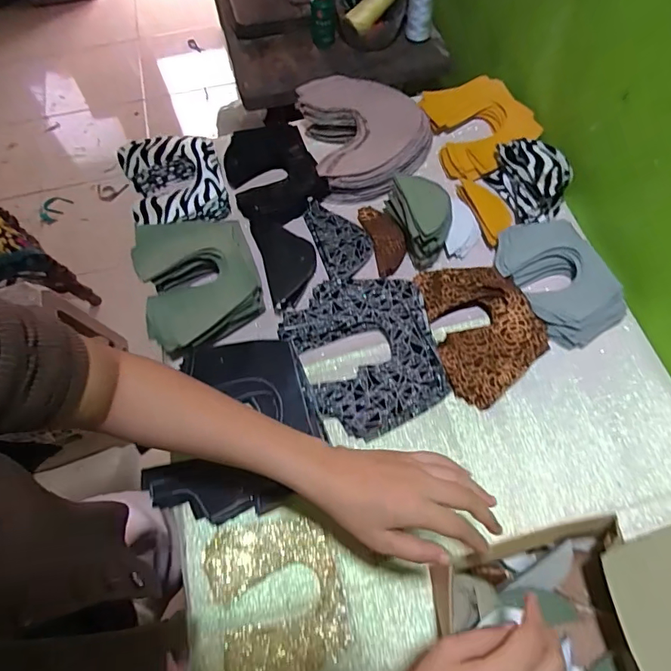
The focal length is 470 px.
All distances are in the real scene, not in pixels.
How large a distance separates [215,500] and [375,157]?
50.0 centimetres

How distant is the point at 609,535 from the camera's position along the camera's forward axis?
1.393 ft

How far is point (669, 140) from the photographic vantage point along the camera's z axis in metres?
0.503

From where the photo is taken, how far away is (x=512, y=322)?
22.73 inches

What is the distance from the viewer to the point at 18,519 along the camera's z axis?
0.832 feet

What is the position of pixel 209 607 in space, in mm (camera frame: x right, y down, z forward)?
(-129, 279, 485)

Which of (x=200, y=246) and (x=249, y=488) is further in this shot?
(x=200, y=246)

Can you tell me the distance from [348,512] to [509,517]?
0.241 m

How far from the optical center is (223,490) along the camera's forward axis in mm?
509

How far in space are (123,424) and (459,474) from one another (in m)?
0.273

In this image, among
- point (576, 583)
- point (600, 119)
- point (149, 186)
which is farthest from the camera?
point (149, 186)

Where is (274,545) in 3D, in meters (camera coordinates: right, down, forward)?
(-0.066, 0.227, 0.510)

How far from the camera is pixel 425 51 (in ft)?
2.820

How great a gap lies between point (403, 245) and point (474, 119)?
263mm

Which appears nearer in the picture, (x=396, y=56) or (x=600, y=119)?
(x=600, y=119)

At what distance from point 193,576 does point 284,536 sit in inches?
4.03

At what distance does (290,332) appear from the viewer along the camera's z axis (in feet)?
1.965

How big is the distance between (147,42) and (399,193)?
2.119 metres

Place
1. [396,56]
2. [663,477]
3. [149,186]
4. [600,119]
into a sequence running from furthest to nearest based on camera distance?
[396,56], [149,186], [600,119], [663,477]

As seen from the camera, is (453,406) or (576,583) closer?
(576,583)

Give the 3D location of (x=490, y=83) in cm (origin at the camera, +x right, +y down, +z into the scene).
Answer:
(24.1, -39.3, 74.0)

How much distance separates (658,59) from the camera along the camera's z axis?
0.496 meters

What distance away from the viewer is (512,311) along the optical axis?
579 millimetres
